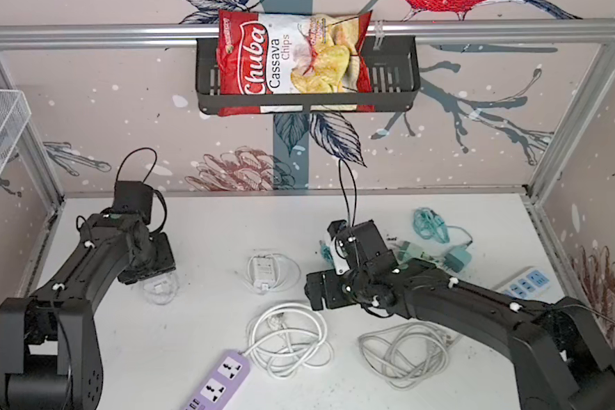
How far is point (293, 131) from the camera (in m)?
1.18
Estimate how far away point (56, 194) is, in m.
1.26
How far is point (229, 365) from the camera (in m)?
0.92
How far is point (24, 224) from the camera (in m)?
1.20
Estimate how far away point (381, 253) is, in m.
0.76
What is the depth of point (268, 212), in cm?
129.1
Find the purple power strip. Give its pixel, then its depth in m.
(213, 397), 0.880 m
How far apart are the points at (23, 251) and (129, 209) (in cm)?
50.4
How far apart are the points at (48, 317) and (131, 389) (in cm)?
39.3
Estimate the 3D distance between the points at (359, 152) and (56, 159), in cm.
72.9
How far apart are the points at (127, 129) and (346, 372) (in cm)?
71.6
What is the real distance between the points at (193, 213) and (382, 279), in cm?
68.4
